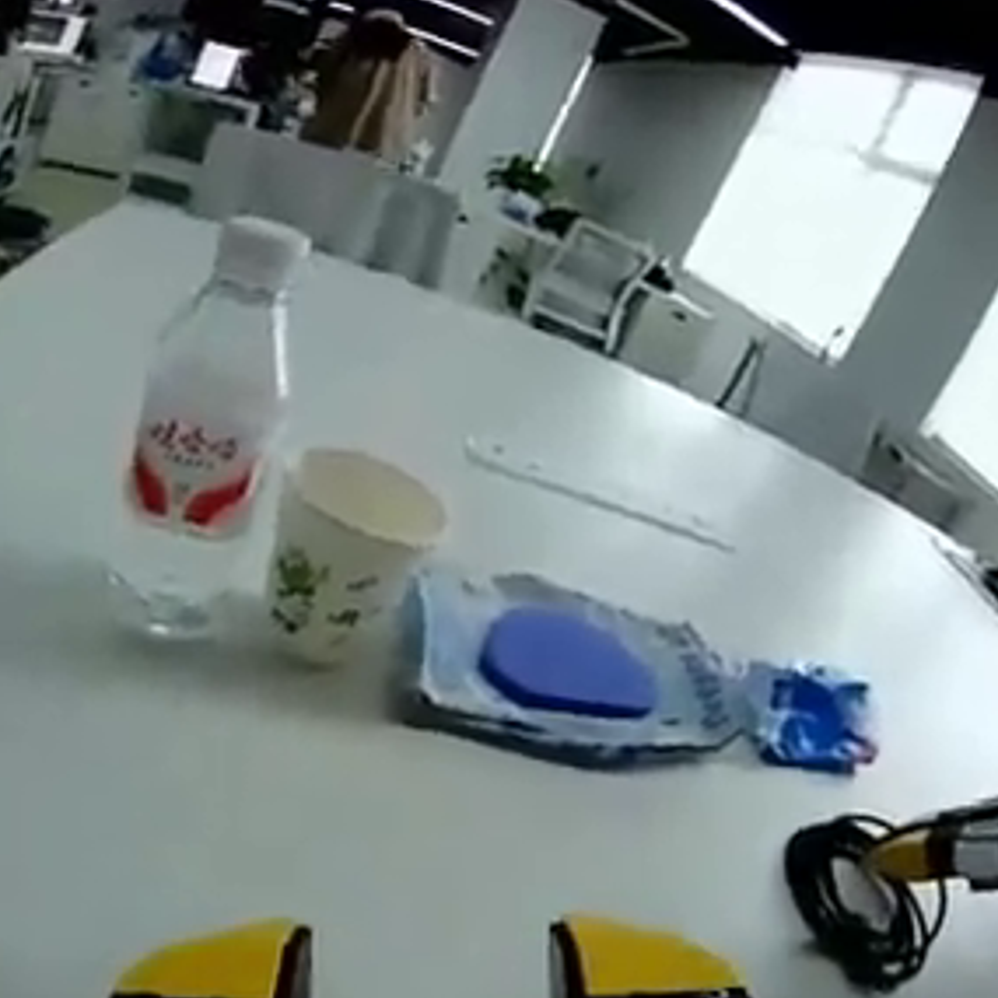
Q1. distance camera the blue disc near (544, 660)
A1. 38.1 centimeters

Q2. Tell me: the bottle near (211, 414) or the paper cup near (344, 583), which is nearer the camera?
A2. the bottle

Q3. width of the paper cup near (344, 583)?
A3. 6.1 centimeters

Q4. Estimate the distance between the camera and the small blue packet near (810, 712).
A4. 46.8 centimeters

